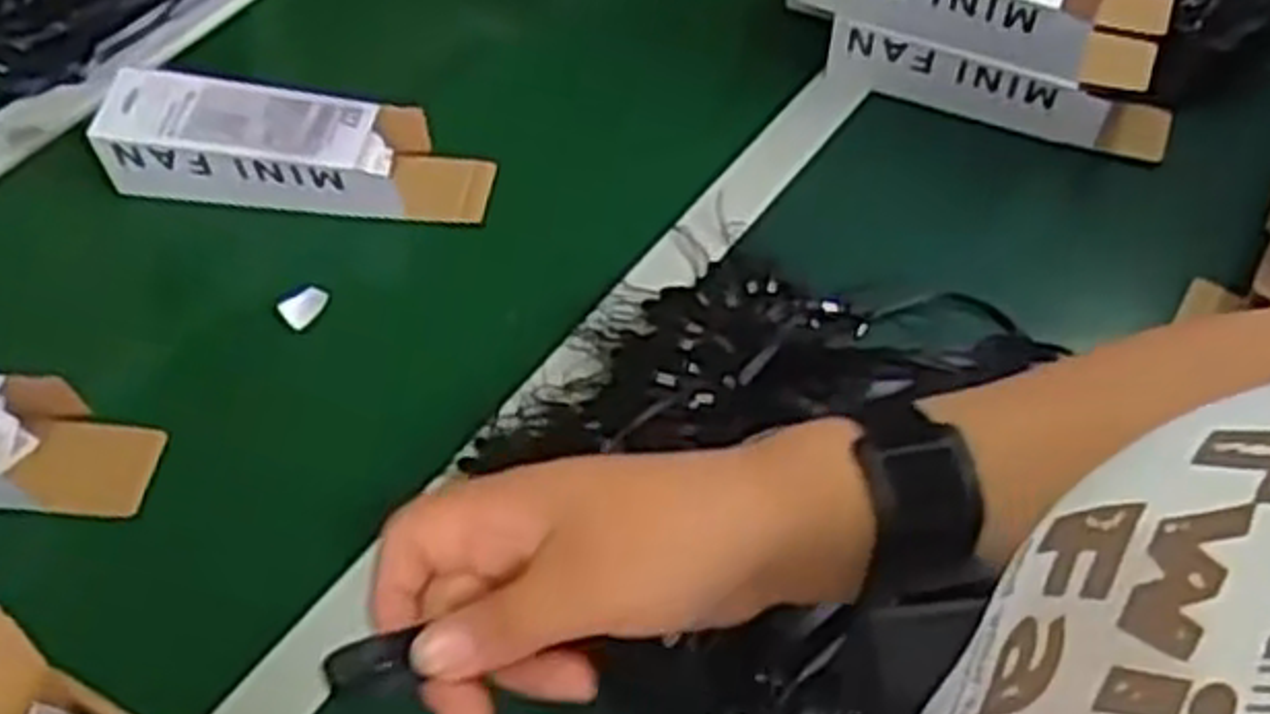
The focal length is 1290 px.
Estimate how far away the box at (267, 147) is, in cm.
85.5
